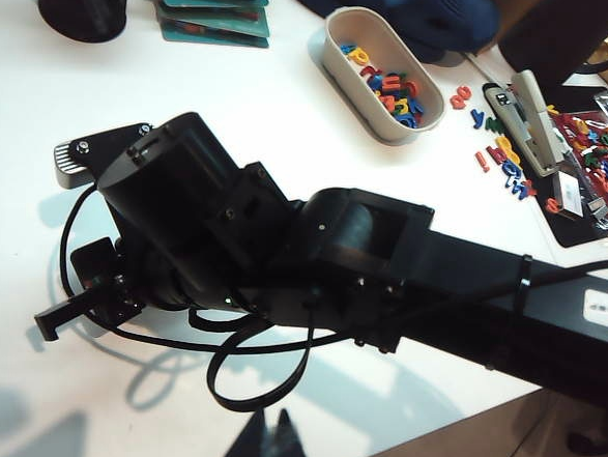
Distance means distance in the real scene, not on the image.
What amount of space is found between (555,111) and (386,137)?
1.239 ft

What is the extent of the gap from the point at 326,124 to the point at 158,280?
343 mm

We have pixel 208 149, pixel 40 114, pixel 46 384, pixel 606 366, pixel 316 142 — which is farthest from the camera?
pixel 316 142

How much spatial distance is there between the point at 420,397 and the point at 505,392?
0.117 meters

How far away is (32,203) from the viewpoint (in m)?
0.411

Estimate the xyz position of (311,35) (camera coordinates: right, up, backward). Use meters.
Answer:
(0.010, 0.258, -0.638)

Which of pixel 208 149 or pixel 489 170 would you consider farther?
pixel 489 170

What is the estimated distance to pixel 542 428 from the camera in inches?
56.79

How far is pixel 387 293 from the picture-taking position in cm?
20.5

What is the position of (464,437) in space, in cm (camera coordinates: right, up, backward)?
(45.7, -59.6, -132.3)

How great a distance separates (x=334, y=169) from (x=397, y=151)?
0.106 m

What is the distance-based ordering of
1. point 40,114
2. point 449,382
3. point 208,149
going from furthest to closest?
point 449,382 > point 40,114 > point 208,149

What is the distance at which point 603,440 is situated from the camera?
1.511 metres

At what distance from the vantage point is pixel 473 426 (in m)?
1.349

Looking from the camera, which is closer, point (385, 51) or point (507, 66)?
point (385, 51)

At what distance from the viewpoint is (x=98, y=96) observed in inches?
18.80

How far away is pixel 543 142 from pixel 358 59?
0.987 ft

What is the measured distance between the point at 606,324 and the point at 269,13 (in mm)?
565

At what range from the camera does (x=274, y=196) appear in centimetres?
24.8

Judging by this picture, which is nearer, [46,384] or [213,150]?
[213,150]

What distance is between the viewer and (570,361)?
192mm

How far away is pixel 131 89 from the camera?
1.624 feet

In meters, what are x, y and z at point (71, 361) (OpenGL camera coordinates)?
(-0.182, -0.104, -0.374)
